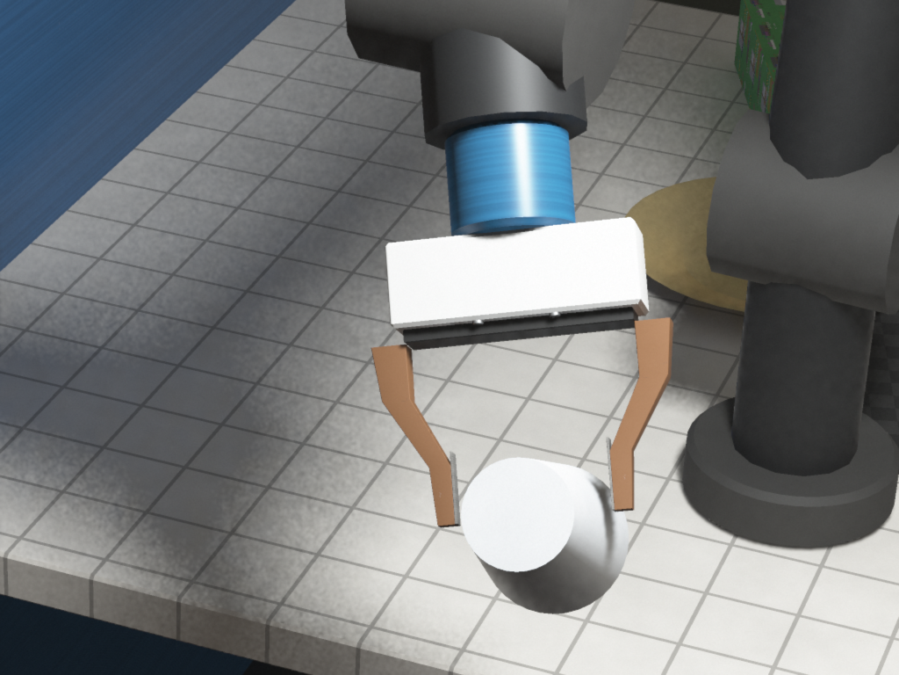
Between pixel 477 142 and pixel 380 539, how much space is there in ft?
1.484

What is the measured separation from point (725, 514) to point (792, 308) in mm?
134

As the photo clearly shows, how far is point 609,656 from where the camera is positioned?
1.599 meters

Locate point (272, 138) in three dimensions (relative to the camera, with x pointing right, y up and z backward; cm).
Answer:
(-12.8, 14.4, -213.8)

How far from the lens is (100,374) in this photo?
6.018 ft

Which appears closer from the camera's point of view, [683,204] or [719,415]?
[719,415]

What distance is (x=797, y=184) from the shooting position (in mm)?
1617

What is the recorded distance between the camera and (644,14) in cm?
236.7

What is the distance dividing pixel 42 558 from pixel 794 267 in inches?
17.75

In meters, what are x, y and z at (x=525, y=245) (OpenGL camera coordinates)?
(0.033, 0.040, -1.284)

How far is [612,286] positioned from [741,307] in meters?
0.649

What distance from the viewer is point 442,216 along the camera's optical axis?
204.3 cm

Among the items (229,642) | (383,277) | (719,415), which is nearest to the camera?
(229,642)

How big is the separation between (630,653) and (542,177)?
40.4 centimetres

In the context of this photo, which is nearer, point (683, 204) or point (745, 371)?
point (745, 371)

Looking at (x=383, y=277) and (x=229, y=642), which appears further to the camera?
(x=383, y=277)

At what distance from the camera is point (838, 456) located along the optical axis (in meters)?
1.705

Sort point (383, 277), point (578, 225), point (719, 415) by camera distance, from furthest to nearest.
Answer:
point (383, 277) → point (719, 415) → point (578, 225)

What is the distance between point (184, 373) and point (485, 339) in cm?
57.0

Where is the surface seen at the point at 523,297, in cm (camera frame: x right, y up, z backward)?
(3.2, 1.7, -128.0)

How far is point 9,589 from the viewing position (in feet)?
5.471

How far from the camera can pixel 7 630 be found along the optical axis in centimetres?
207.9

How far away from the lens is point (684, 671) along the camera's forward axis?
159.1 cm
